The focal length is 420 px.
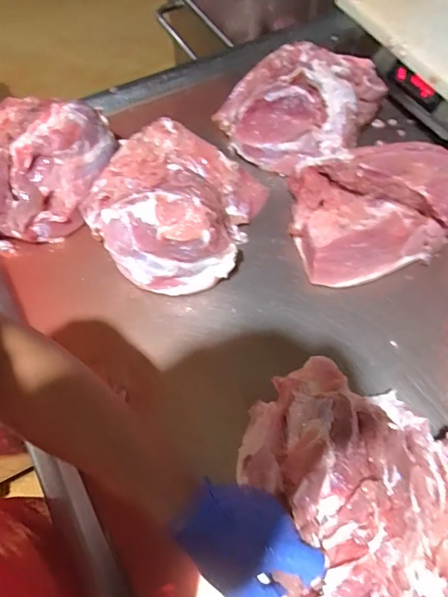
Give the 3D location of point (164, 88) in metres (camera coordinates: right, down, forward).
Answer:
(-0.114, -0.402, 0.802)

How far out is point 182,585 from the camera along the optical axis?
0.46m

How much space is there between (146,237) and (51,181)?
0.20 meters

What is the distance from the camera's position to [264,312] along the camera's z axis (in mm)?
596

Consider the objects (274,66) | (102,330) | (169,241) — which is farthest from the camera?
(274,66)

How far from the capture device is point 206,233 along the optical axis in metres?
0.52

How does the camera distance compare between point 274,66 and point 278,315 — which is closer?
point 278,315

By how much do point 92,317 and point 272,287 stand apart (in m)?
0.26

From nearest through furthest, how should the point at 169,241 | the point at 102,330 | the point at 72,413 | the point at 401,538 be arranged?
the point at 72,413, the point at 401,538, the point at 169,241, the point at 102,330

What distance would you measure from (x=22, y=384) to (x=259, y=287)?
1.198 feet

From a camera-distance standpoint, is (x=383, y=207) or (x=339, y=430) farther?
(x=383, y=207)

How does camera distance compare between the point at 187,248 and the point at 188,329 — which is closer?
the point at 187,248

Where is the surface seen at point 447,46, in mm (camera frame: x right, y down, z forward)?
(365, -412, 685)

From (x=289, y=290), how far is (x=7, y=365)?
397 mm

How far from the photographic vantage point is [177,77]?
0.81 m

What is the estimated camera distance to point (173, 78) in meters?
0.80

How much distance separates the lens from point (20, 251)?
0.65 metres

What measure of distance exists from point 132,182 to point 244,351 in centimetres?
27.8

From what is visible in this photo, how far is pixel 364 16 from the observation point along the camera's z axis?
2.246ft

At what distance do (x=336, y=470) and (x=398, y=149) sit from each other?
409mm

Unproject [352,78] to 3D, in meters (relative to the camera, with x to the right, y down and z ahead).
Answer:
(0.206, -0.352, 0.670)

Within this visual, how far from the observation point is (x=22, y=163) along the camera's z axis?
597 mm

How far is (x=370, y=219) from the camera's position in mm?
560
